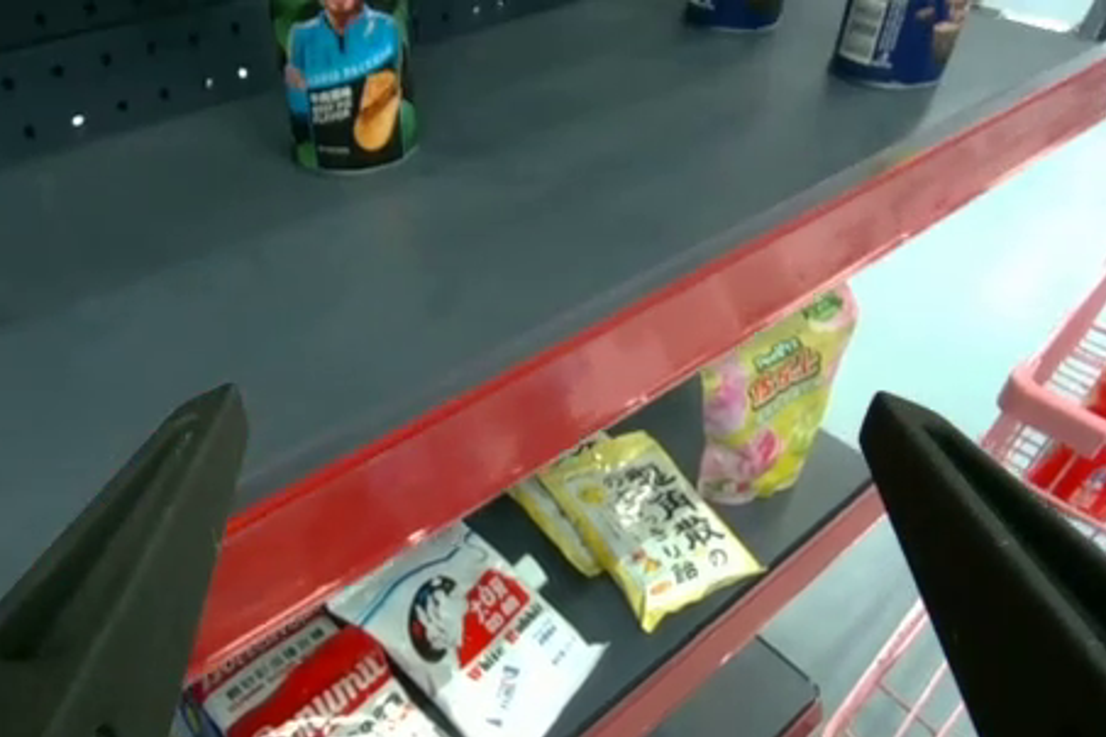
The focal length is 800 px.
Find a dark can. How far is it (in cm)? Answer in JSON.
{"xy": [340, 35], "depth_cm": 35.0}
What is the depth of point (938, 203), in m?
0.438
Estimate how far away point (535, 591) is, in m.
0.667
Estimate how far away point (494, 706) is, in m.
0.610
